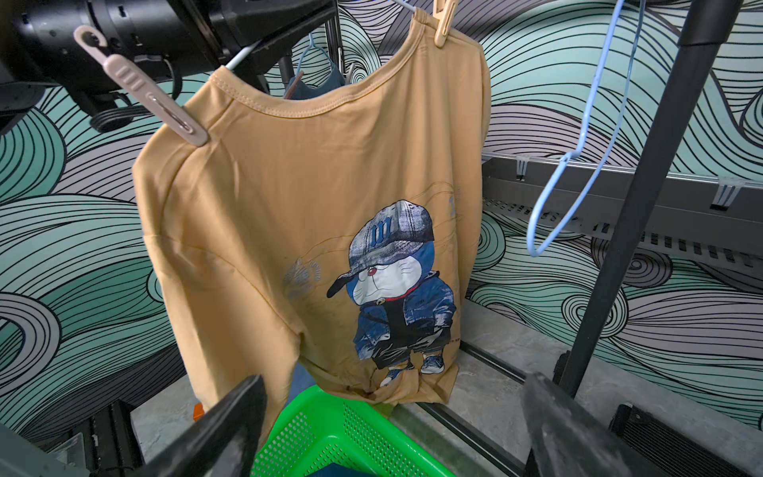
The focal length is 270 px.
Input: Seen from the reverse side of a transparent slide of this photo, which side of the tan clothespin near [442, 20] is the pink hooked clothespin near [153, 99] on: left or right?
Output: right
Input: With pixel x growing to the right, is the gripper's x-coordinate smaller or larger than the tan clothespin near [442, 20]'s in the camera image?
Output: smaller
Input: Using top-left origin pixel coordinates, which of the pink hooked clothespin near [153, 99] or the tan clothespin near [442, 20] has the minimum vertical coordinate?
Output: the tan clothespin
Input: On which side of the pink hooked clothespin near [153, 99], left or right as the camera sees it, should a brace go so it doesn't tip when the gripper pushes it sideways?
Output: left
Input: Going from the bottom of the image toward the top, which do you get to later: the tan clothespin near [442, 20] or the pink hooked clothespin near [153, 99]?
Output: the tan clothespin
